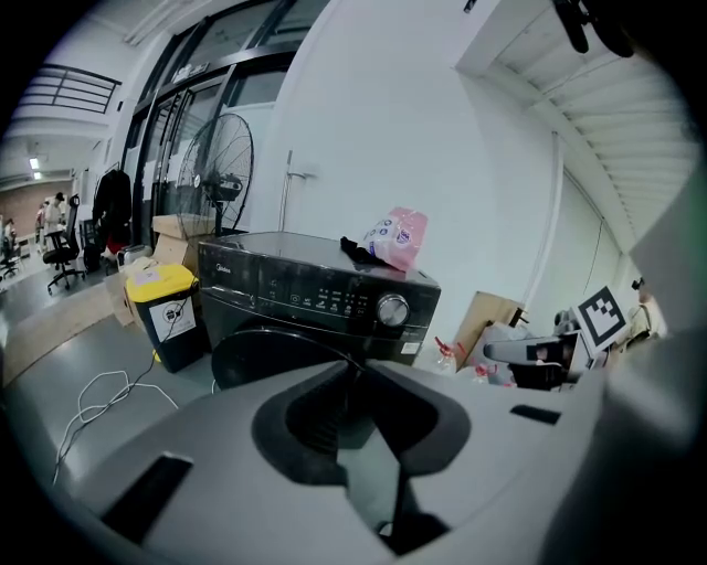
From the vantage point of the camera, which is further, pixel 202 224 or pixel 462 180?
pixel 202 224

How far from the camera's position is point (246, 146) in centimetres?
89.8

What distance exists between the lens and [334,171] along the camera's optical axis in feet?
2.920

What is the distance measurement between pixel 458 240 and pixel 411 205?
0.395m

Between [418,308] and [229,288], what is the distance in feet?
1.405

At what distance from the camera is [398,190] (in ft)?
2.983

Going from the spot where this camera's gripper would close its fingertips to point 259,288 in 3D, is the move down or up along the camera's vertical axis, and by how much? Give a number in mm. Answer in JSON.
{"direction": "up", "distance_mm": 40}

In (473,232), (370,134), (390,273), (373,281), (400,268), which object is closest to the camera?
(373,281)

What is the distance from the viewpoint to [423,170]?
862mm

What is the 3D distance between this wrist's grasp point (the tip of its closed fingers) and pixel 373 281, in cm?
21.5

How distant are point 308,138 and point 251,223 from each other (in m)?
0.660

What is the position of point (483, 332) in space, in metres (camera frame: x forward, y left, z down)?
(1.135, -1.061, 0.415)

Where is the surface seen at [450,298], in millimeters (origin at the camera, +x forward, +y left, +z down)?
(1103, -695, 117)

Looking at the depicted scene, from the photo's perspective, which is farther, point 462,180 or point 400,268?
point 462,180

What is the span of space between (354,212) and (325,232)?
0.702ft

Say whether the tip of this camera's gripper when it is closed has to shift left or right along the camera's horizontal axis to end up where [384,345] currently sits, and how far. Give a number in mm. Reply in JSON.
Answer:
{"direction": "right", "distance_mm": 63}

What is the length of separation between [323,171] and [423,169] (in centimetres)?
61.4

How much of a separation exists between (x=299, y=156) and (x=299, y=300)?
100.5 cm

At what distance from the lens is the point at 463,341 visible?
1205 mm

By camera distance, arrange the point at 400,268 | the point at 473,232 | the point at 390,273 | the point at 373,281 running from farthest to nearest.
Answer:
the point at 473,232 > the point at 400,268 > the point at 390,273 > the point at 373,281

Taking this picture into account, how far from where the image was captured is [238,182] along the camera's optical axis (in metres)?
0.811

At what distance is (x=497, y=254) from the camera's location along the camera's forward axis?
3.253 ft

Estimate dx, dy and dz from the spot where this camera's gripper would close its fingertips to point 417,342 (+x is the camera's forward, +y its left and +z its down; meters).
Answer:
(0.254, -0.140, 0.088)

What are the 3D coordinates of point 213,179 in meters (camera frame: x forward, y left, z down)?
(0.634, 0.736, -0.543)

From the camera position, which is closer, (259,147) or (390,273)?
(390,273)

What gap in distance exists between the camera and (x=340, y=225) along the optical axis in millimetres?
983

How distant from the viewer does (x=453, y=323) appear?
45.77 inches
